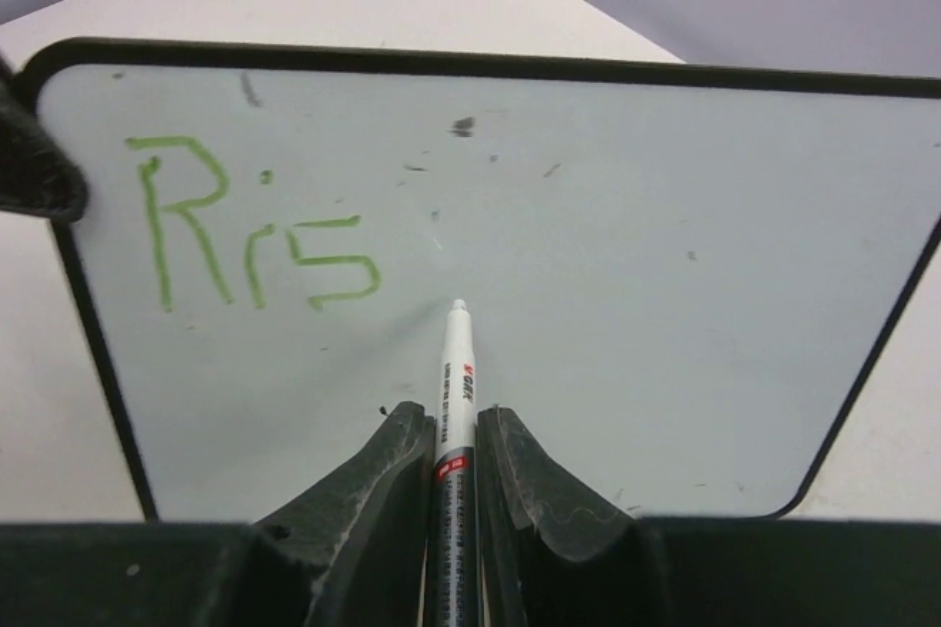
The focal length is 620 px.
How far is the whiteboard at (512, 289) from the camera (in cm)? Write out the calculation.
Real size ≈ 28.6 cm
Opposite edges: (70, 279), (906, 299)
Size in pixels = √((906 - 70)² + (299 - 279)²) = 836 px
Depth = focal length · real size / size in pixels = 620 · 28.6 / 836 = 21.2 cm
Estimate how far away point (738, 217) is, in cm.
20.3
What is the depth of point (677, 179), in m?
0.192
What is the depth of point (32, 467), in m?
0.299
